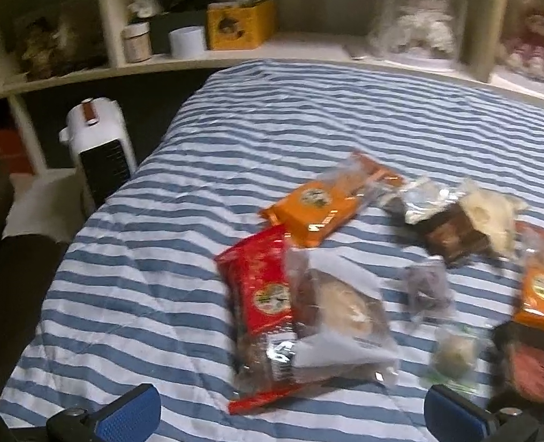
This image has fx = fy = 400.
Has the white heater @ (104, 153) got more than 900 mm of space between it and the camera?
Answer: no
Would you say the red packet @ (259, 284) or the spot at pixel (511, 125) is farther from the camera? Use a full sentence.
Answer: Between the red packet @ (259, 284) and the spot at pixel (511, 125), the object deeper in the scene is the spot at pixel (511, 125).
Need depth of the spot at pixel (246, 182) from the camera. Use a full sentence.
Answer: From the viewpoint of this photo, the spot at pixel (246, 182) is 394 mm away.
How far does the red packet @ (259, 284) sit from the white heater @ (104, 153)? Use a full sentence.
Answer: The segment joining the white heater @ (104, 153) and the red packet @ (259, 284) has a length of 441 mm.
